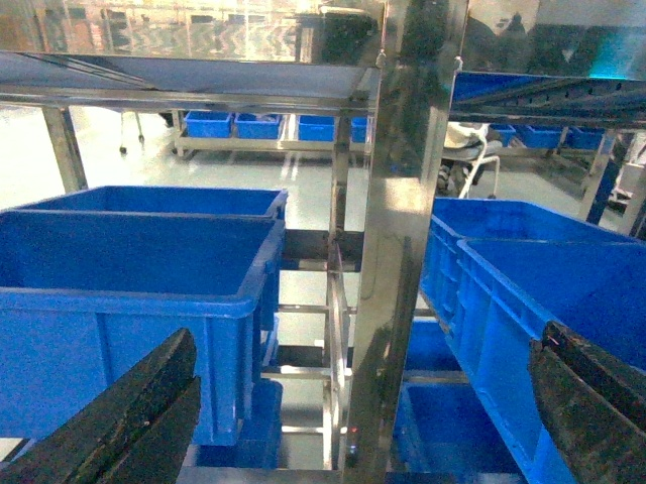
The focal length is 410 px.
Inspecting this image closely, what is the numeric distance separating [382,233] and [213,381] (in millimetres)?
257

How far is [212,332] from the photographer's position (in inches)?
14.99

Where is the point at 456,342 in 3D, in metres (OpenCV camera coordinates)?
(0.184, 0.136, 0.608)

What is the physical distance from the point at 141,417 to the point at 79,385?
398 millimetres

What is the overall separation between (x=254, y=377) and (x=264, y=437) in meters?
0.387

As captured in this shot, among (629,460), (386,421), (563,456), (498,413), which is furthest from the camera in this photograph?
(498,413)

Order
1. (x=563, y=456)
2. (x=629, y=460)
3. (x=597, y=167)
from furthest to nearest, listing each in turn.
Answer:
1. (x=597, y=167)
2. (x=563, y=456)
3. (x=629, y=460)

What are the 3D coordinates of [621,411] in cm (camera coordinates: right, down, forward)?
(5.3, 2.9, 7.4)

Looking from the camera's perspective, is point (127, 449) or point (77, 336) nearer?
point (127, 449)

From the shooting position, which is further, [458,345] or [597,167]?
[597,167]

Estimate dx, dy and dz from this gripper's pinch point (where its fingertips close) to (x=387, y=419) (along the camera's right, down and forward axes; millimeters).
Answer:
(34, 111, 220)

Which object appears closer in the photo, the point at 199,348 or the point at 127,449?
the point at 127,449

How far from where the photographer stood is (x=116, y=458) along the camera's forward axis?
7.3 cm

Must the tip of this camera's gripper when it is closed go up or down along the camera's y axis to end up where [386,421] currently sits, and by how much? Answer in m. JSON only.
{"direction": "down", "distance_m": 0.113}

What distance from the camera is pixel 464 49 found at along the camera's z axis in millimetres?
194

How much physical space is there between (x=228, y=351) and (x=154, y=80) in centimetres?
27.1

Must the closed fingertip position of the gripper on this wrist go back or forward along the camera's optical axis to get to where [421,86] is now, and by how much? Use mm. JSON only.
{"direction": "forward", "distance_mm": 97}

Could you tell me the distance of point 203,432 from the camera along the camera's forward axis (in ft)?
1.378

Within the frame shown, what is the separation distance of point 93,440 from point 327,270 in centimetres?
101.6

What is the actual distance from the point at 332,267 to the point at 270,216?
35.8 centimetres

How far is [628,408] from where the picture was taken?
0.074 metres

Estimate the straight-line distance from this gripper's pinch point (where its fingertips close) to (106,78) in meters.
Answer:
0.404

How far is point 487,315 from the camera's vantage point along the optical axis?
51.3 cm

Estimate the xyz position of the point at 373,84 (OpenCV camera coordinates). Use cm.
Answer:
(2.3, -9.6, 23.3)

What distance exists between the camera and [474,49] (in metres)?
0.194

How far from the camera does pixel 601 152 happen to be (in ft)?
3.242

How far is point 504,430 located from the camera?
0.445m
